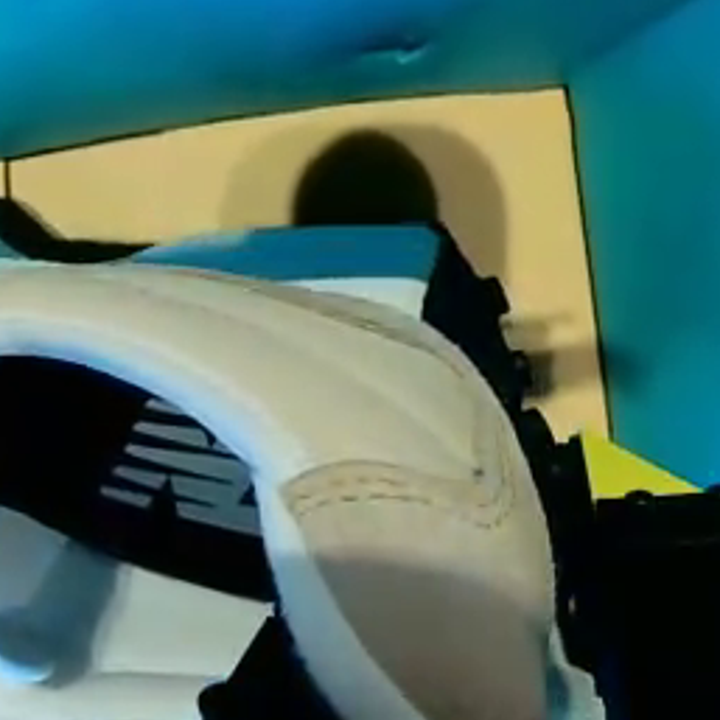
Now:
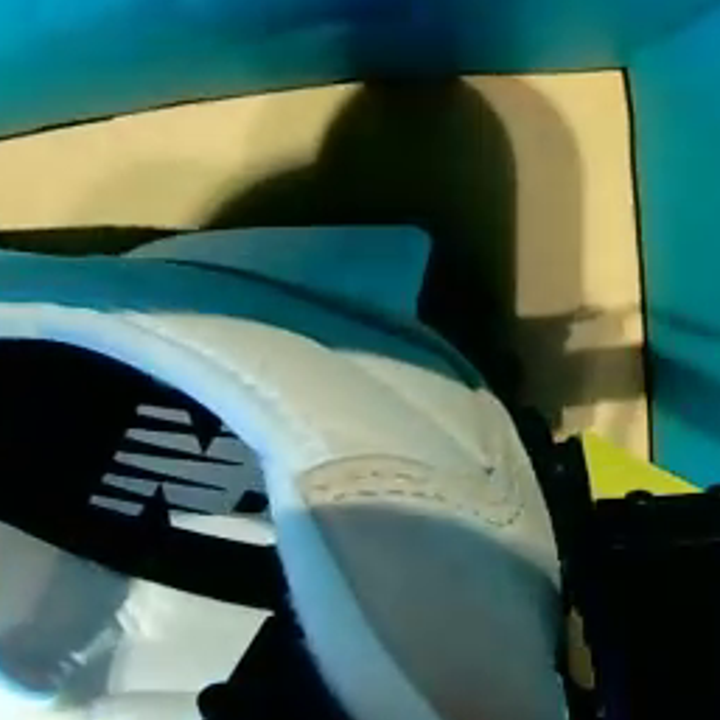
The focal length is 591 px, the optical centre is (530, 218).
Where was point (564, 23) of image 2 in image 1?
[505, 54]
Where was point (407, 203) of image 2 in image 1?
[396, 201]
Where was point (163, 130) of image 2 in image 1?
[195, 146]
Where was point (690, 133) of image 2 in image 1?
[615, 136]
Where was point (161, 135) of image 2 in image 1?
[193, 151]
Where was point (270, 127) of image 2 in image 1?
[284, 143]
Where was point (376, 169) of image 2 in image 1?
[371, 175]
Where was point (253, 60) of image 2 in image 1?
[280, 88]
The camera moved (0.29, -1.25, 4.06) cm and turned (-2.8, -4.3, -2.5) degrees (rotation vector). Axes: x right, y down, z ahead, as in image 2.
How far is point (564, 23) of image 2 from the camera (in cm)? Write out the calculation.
Match in image 1: (505, 54)
Lens distortion: too large to triangulate
Depth ≈ 12.1 cm
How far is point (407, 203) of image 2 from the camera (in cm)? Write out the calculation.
Match in image 1: (396, 201)
Lens distortion: small
Corrected for the turn = (396, 201) rotated by (2.8, 4.3, 2.5) degrees = (443, 168)
Parallax in x = 443 − 407 = 36 px
Pixels from centre = 443 − 530 = -87 px
Depth = (focal length × move right − pixels from centre × move ahead) ÷ parallax = (591 × 0.29 − (-87) × 4.06) ÷ 36 = (171.39 − (-353.22)) ÷ 36 = 524.61 ÷ 36 = 14.6 cm
